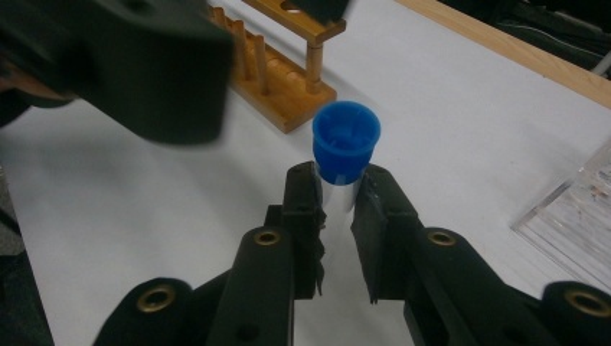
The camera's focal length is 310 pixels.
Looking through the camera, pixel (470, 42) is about 0.398 metres away.
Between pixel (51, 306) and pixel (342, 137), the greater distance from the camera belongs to pixel (51, 306).
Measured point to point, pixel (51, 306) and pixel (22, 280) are 0.041 metres apart.
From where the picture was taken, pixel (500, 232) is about 0.236 metres away.
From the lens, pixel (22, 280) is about 0.213 metres away.
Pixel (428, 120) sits 0.308 metres from the camera.
